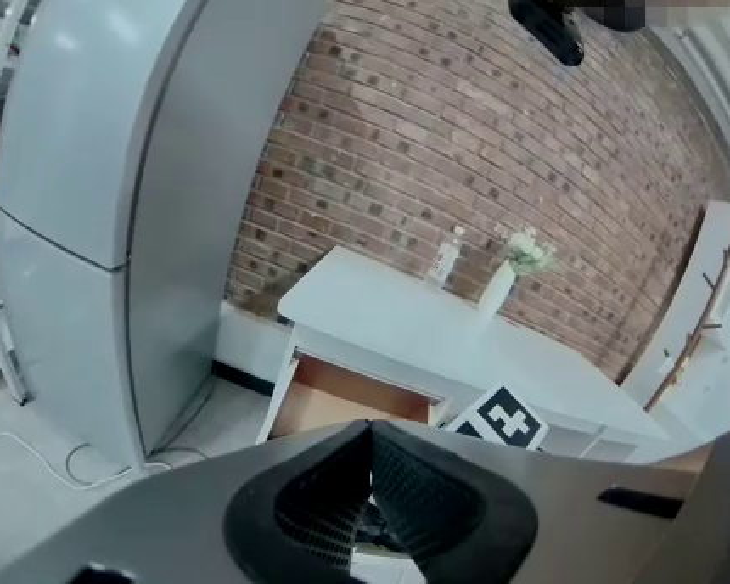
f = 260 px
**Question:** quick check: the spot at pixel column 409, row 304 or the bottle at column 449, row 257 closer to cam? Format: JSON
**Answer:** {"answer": "spot at pixel column 409, row 304"}

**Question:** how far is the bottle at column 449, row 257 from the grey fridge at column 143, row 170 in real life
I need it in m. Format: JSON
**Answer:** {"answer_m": 0.77}

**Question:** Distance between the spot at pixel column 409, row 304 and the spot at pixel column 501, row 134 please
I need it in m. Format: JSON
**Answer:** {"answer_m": 0.71}

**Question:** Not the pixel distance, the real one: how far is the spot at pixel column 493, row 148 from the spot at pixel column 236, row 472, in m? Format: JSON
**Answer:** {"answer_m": 1.03}

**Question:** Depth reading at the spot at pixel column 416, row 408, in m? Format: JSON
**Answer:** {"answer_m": 0.50}

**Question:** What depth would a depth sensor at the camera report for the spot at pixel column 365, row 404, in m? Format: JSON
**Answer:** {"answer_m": 0.53}

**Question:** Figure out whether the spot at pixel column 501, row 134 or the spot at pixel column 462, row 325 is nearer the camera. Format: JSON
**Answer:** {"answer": "spot at pixel column 462, row 325"}

